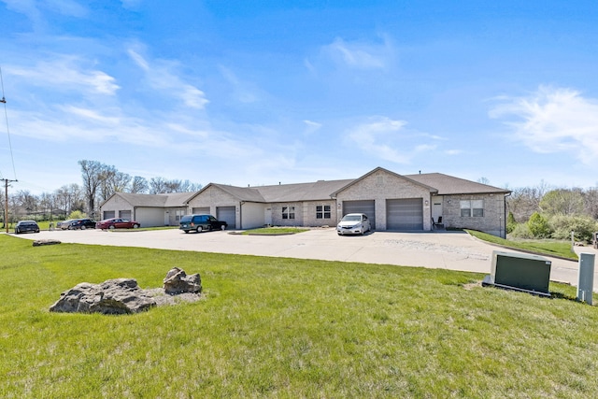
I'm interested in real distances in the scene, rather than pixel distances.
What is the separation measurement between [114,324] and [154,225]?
3993cm

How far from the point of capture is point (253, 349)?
3762 millimetres

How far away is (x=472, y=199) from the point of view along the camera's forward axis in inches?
952

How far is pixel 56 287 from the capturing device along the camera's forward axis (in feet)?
22.5

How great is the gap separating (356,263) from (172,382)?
7786 mm

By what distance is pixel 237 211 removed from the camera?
1183 inches

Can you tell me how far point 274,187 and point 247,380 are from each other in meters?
34.7

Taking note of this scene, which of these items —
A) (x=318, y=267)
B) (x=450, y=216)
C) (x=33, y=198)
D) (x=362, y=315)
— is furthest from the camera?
(x=33, y=198)

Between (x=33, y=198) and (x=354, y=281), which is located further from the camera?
(x=33, y=198)

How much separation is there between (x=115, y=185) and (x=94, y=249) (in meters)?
62.9

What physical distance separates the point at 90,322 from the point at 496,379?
5623mm

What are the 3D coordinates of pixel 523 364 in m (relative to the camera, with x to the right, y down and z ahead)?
(2.61, 1.92, 3.38)

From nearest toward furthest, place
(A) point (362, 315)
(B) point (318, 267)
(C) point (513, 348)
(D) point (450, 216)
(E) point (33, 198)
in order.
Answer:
(C) point (513, 348)
(A) point (362, 315)
(B) point (318, 267)
(D) point (450, 216)
(E) point (33, 198)

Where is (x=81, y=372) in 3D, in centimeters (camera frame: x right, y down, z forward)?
(-240, 191, 322)

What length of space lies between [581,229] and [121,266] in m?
30.1

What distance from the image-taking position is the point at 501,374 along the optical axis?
3.20 meters

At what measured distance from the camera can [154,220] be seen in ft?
133

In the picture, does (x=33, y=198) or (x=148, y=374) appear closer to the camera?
(x=148, y=374)

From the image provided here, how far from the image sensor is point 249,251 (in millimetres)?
13625

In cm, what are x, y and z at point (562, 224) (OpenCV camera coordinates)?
(2160, 206, 2383)

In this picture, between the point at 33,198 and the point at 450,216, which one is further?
the point at 33,198

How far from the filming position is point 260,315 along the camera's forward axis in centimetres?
494

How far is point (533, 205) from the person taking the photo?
44.2 m
